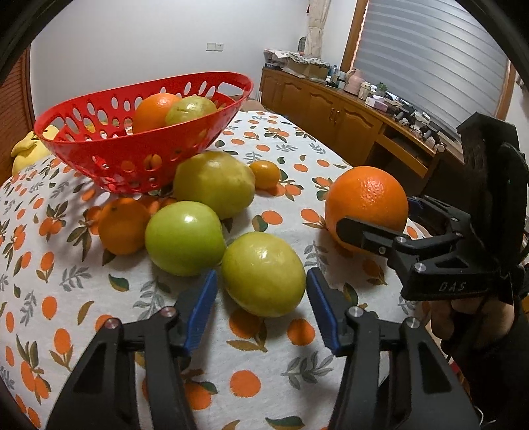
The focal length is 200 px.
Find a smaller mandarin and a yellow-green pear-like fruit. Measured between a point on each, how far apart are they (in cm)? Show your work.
Smaller mandarin: pixel (264, 174), depth ≈ 20.5 cm
Yellow-green pear-like fruit: pixel (213, 182), depth ≈ 14.0 cm
Offset across the image ≈ 4.2 cm
Depth offset = 20.5 − 14.0 = 6.5 cm
Straight-line distance = √(offset across the image² + depth offset²) = √(4.2² + 6.5²) = 7.7 cm
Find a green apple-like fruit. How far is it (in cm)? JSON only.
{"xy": [183, 238], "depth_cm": 11.0}
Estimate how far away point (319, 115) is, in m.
1.452
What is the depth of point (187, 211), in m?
0.118
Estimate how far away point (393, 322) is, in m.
0.068
